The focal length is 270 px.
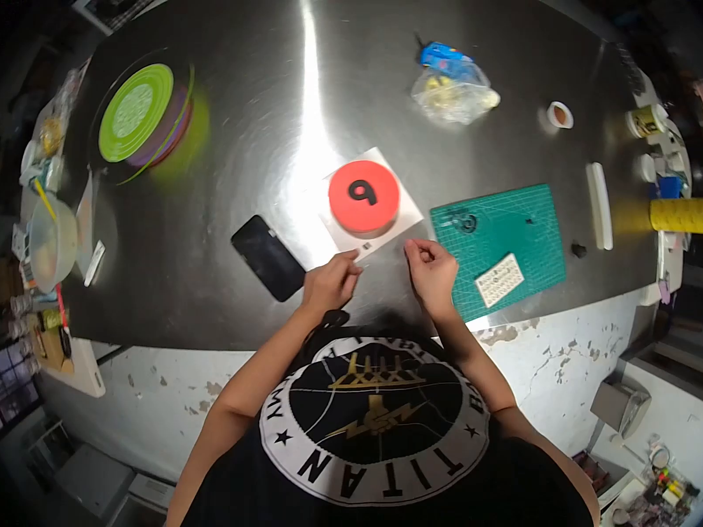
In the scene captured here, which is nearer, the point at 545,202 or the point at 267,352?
the point at 267,352

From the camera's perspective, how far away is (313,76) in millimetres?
1633

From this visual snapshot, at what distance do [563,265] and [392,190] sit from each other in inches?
17.21

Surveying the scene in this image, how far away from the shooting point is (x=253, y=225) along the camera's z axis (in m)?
0.442

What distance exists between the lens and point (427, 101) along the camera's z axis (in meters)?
0.429

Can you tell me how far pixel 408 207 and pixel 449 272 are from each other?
0.139 meters

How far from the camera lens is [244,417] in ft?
0.911

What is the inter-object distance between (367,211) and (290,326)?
0.677 ft

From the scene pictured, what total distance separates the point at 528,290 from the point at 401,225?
310 mm

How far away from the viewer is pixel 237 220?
444mm

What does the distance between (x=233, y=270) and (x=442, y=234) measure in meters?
0.374

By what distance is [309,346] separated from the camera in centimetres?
38.9

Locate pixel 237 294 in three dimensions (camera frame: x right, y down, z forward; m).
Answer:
(-0.200, 0.052, 0.439)

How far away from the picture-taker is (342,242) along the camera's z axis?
1.482ft

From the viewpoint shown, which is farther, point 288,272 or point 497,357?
point 497,357

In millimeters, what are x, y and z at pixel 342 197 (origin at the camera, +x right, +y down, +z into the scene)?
(-13, -98, 391)

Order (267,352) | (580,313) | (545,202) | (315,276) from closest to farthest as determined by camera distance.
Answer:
(267,352), (315,276), (545,202), (580,313)

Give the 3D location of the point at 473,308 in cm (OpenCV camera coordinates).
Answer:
(23.0, 8.5, 47.0)

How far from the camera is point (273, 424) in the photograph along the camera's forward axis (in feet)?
0.674

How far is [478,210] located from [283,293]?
38.4cm

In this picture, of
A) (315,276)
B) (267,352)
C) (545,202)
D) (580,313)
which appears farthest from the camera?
(580,313)

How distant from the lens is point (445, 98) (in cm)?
41.4
